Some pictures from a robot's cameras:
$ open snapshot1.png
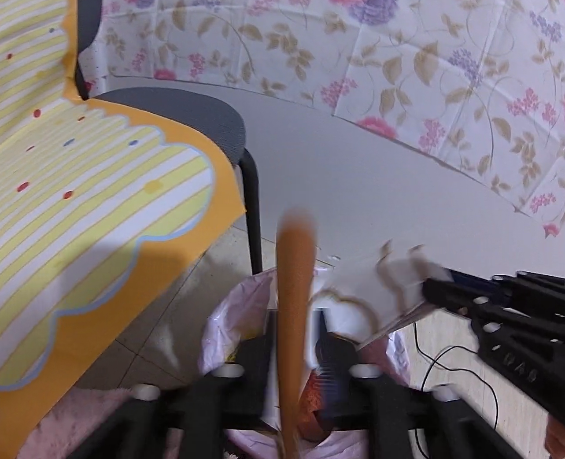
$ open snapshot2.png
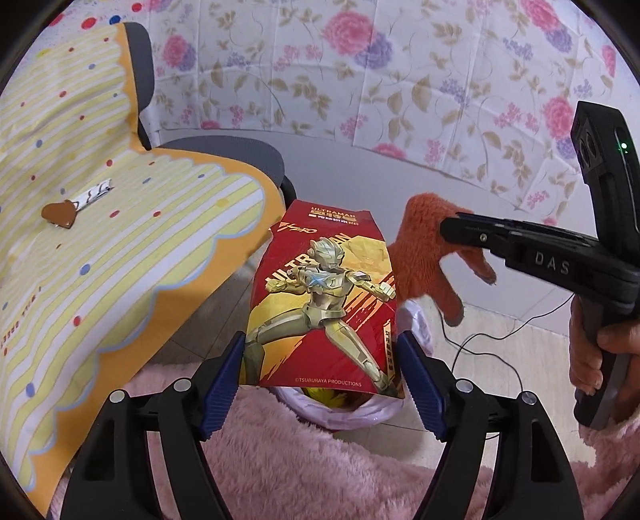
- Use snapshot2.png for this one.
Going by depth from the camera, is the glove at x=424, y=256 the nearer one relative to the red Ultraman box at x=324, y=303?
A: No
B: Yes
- A: No
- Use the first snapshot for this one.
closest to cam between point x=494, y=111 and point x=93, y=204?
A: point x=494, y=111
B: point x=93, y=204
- B: point x=93, y=204
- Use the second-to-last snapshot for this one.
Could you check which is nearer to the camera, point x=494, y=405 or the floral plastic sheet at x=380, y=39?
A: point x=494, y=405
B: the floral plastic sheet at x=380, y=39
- B: the floral plastic sheet at x=380, y=39
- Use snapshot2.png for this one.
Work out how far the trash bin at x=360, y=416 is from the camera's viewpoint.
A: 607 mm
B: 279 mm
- B: 279 mm
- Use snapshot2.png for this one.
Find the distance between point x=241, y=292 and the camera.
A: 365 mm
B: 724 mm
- B: 724 mm
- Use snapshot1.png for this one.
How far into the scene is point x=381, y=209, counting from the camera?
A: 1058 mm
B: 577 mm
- B: 577 mm
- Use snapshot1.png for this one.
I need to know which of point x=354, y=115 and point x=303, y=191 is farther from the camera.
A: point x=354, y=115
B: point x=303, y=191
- B: point x=303, y=191
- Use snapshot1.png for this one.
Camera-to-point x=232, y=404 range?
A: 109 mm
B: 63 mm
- B: 63 mm
